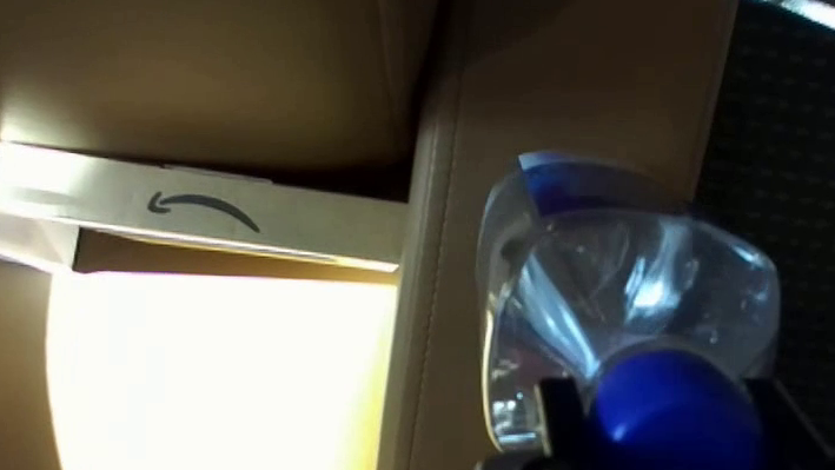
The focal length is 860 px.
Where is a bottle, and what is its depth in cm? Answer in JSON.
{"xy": [631, 298], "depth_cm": 18.4}
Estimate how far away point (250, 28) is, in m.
0.239
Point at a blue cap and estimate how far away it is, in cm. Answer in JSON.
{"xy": [674, 418], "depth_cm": 14.4}
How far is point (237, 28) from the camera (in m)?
0.239
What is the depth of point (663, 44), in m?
0.292
